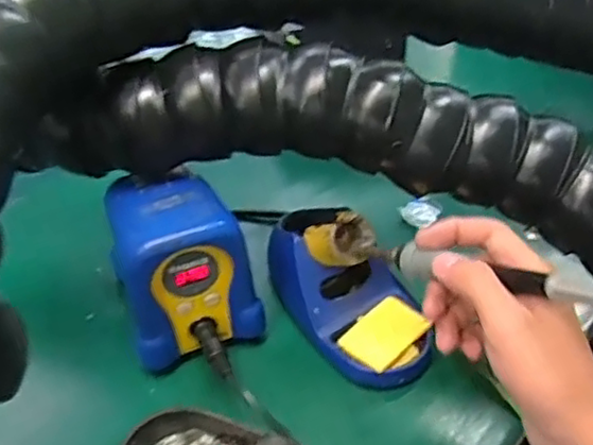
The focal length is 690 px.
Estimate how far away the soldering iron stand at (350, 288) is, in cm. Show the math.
Opposite edges: (294, 211), (401, 387)
Actual span ~ 15.1 cm
Span in pixels = sqrt((401 - 294)**2 + (387 - 211)**2) = 206 px
Distance from the camera = focal length * actual span / span in pixels = 690 * 15.1 / 206 = 50.6 cm
